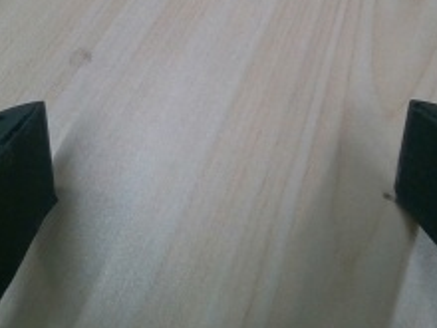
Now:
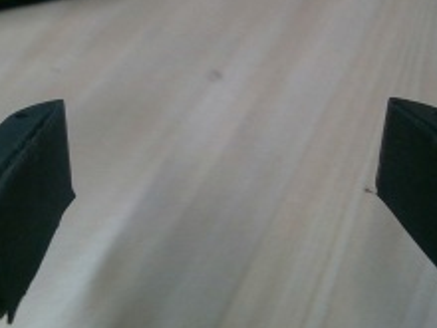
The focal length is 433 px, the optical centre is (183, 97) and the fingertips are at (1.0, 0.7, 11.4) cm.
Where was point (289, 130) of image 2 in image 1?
[188, 123]
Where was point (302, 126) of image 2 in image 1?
[208, 114]
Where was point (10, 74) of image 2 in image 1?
out of view
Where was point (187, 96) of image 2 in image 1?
[42, 92]
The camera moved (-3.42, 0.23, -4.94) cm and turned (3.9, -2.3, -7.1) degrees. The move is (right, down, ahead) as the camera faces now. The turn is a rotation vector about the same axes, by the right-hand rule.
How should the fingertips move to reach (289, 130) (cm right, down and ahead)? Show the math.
Match in image 1: (188, 123)
Lens distortion: small
Corrected for the turn = (188, 123) rotated by (-3.9, 2.3, 7.1) degrees = (200, 154)
Disparity in x = 200 - 289 = -89 px
Pixels from centre = 200 - 183 = 17 px
Depth = (focal length * move right - pixels from centre * move ahead) / disparity = (433 * (-3.42) - 17 * (-4.94)) / (-89) = (-1480.86 - (-83.98)) / (-89) = -1396.88 / (-89) = 15.7 cm
Right of the camera = (x - centre x) * depth / focal length = (289 - 183) * 15.7 / 433 = 3.8 cm
Down from the camera = (y - centre y) * depth / focal length = (130 - 97) * 15.7 / 433 = 1.2 cm
From the fingertips = (right, down, depth) - fingertips = (3.8, 1.2, 15.7) - (1.0, 0.7, 11.4) = (2.8, 0.5, 4.3) cm
Between the fingers? no
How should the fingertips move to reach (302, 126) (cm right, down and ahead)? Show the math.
Match in image 1: (208, 114)
Lens distortion: small
Corrected for the turn = (208, 114) rotated by (-3.9, 2.3, 7.1) degrees = (221, 148)
Disparity in x = 221 - 302 = -81 px
Pixels from centre = 221 - 183 = 38 px
Depth = (focal length * move right - pixels from centre * move ahead) / disparity = (433 * (-3.42) - 38 * (-4.94)) / (-81) = (-1480.86 - (-187.72)) / (-81) = -1293.14 / (-81) = 16.0 cm
Right of the camera = (x - centre x) * depth / focal length = (302 - 183) * 16.0 / 433 = 4.4 cm
Down from the camera = (y - centre y) * depth / focal length = (126 - 97) * 16.0 / 433 = 1.1 cm
From the fingertips = (right, down, depth) - fingertips = (4.4, 1.1, 16.0) - (1.0, 0.7, 11.4) = (3.4, 0.4, 4.6) cm
Between the fingers? no
